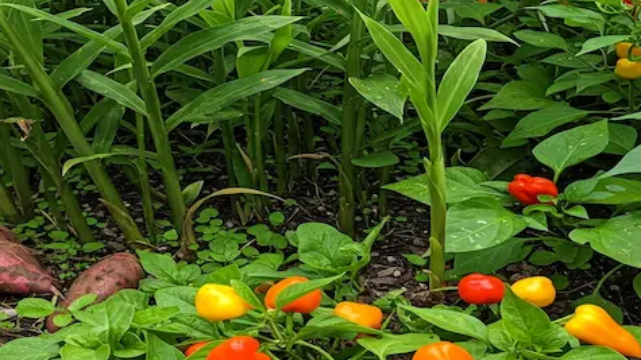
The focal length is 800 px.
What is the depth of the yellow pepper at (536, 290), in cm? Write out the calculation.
Edge pixels: (511, 291), (556, 291)
Real size ≈ 5.3 cm
Apparent size = 556 - 511 = 45 px
Distance from the camera = focal length · real size / apparent size = 800 · 5.3 / 45 = 94.2 cm
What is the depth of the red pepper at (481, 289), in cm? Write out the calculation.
Edge pixels: (457, 286), (504, 293)
Real size ≈ 5.7 cm
Apparent size = √((504 - 457)² + (293 - 286)²) = 48 px
Distance from the camera = focal length · real size / apparent size = 800 · 5.7 / 48 = 95.0 cm
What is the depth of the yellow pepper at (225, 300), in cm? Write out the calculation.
Edge pixels: (194, 305), (250, 305)
Real size ≈ 6.4 cm
Apparent size = 250 - 194 = 56 px
Distance from the camera = focal length · real size / apparent size = 800 · 6.4 / 56 = 91.4 cm
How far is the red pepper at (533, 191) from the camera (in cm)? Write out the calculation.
Edge pixels: (507, 186), (558, 195)
Real size ≈ 6.6 cm
Apparent size = √((558 - 507)² + (195 - 186)²) = 52 px
Distance from the camera = focal length · real size / apparent size = 800 · 6.6 / 52 = 101.5 cm
